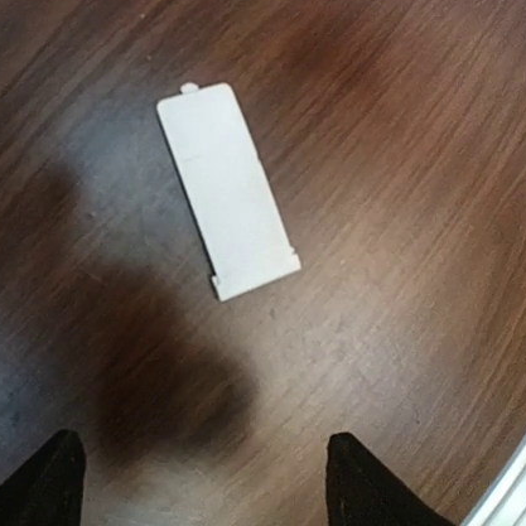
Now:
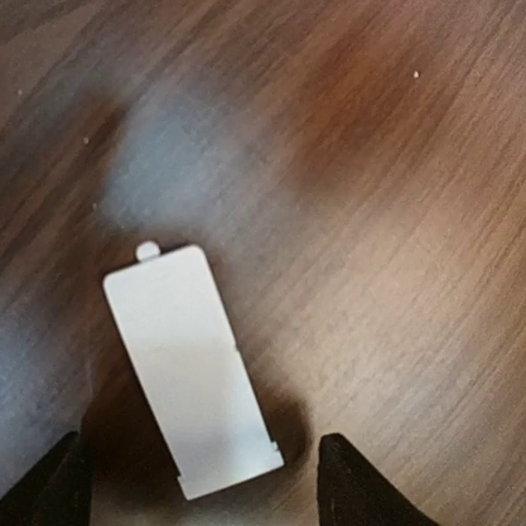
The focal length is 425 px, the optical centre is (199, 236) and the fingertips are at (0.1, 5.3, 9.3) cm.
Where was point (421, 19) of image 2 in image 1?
out of view
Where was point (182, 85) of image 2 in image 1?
out of view
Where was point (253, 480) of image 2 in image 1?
[275, 283]
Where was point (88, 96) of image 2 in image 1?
out of view
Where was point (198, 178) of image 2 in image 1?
[224, 44]
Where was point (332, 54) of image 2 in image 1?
out of view
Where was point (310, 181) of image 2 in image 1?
[304, 53]
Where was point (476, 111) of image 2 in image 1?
[423, 24]
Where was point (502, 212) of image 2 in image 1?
[450, 96]
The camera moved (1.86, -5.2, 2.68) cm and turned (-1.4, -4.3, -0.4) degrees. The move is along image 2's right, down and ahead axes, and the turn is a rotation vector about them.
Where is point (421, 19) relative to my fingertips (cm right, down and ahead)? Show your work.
Match in image 1: out of view, so can't triangulate
Depth ≈ 10.7 cm
Right of the camera ≈ 6.8 cm
Down from the camera ≈ -6.7 cm
From the fingertips = (right, down, depth) - fingertips = (6.8, -6.7, 10.7) - (0.1, 5.3, 9.3) = (6.7, -12.0, 1.4) cm
Would closing now pinch that exact spot? no
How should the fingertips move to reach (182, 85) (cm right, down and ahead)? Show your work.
Match in image 1: out of view, so can't triangulate
Depth ≈ 10.0 cm
Right of the camera ≈ -0.4 cm
Down from the camera ≈ -3.7 cm
From the fingertips = (right, down, depth) - fingertips = (-0.4, -3.7, 10.0) - (0.1, 5.3, 9.3) = (-0.5, -9.0, 0.7) cm
Would closing now pinch that exact spot? no
